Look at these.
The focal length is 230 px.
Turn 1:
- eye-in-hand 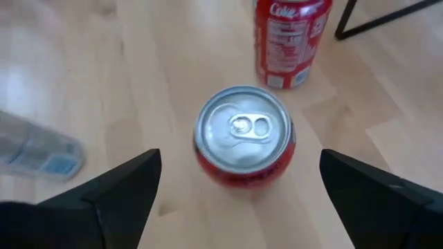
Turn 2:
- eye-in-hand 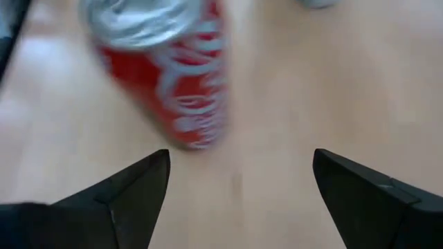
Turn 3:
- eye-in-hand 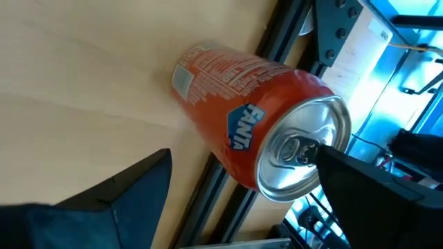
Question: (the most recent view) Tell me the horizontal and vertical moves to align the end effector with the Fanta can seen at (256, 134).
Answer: right: 4 millimeters / up: 19 millimeters

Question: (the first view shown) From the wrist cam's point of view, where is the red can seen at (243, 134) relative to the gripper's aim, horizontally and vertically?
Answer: right: 3 millimeters / up: 3 millimeters

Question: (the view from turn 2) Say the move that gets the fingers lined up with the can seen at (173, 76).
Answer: left: 32 millimeters / up: 40 millimeters

